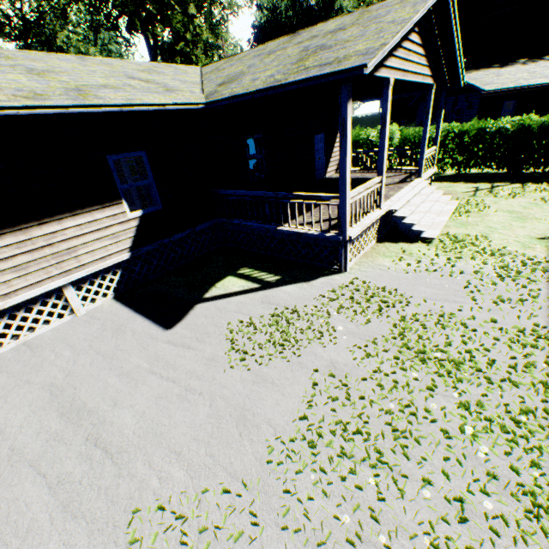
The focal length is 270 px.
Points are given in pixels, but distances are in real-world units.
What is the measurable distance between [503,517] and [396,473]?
98 centimetres

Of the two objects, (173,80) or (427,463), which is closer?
(427,463)

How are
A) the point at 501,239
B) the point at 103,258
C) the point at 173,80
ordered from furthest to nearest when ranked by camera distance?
1. the point at 173,80
2. the point at 501,239
3. the point at 103,258

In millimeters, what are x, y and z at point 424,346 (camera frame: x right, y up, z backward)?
(2626, -1257, -4816)

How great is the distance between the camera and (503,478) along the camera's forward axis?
3035 mm

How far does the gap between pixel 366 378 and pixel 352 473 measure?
4.68ft

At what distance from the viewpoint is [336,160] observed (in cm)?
1593

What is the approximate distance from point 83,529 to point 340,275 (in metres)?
6.47

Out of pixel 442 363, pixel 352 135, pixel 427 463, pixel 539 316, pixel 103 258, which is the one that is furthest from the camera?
pixel 352 135

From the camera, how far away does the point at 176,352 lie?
5445 millimetres

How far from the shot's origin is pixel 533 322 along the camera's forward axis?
5082 mm

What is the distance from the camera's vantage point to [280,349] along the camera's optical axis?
204 inches

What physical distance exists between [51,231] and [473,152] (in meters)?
19.4

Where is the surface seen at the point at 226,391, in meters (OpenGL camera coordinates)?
(-0.79, -1.91, -4.47)

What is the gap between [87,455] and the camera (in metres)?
3.79

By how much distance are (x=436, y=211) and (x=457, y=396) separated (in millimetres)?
8017

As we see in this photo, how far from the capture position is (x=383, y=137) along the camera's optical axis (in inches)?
304

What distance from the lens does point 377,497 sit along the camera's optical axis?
296cm

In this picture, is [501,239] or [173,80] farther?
[173,80]

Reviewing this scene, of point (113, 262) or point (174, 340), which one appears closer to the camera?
point (174, 340)

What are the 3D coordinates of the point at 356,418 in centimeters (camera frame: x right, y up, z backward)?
(114, -201, -383)

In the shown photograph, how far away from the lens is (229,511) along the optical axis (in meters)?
3.04

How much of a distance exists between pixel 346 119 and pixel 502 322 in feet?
16.5
